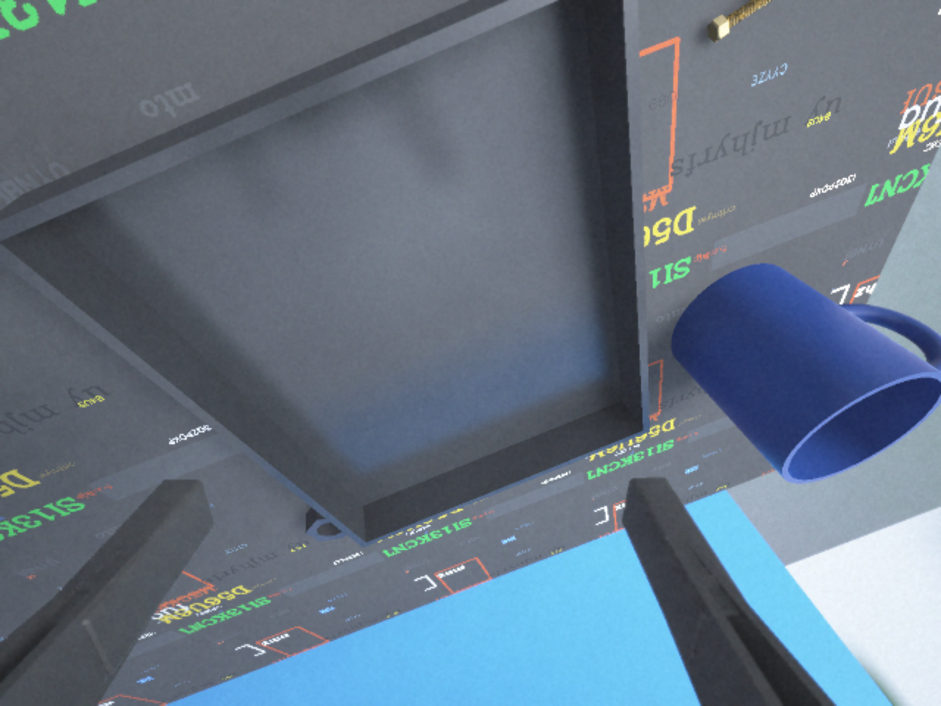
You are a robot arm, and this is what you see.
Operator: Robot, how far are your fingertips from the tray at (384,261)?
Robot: It measures 105 millimeters.
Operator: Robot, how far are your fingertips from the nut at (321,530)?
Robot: It measures 206 millimeters.
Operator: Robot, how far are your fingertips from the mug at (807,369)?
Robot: It measures 179 millimeters.
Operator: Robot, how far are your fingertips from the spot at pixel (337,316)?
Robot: It measures 107 millimeters.
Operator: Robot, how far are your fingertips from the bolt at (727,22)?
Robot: It measures 183 millimeters.
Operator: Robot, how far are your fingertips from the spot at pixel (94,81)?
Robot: It measures 147 millimeters.
